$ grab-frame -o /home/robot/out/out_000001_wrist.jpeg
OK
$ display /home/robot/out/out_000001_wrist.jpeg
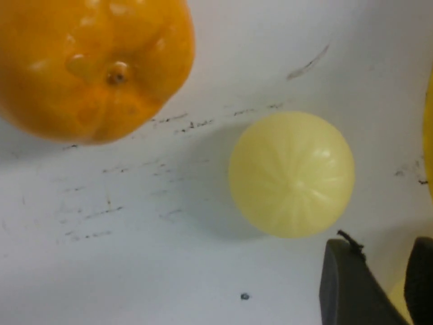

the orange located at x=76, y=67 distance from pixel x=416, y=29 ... 16.4 centimetres
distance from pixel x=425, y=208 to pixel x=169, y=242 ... 12.7 centimetres
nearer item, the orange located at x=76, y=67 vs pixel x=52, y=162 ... The orange located at x=76, y=67
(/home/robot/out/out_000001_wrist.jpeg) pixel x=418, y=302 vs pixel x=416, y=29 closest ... Pixel x=418, y=302
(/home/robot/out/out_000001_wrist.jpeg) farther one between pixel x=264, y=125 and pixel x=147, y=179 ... Pixel x=147, y=179
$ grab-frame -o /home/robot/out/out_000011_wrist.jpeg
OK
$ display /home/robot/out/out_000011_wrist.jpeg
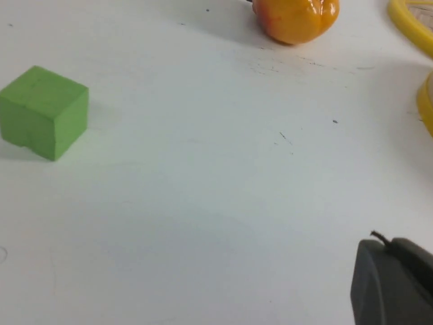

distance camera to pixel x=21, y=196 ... 22.4 centimetres
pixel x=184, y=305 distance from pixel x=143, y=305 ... 2.0 centimetres
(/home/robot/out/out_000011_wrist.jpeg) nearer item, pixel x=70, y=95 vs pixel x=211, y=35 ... Pixel x=70, y=95
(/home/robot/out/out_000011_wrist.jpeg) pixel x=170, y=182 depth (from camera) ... 25.6 centimetres
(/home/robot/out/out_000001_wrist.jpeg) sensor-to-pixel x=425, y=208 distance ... 20.0 centimetres
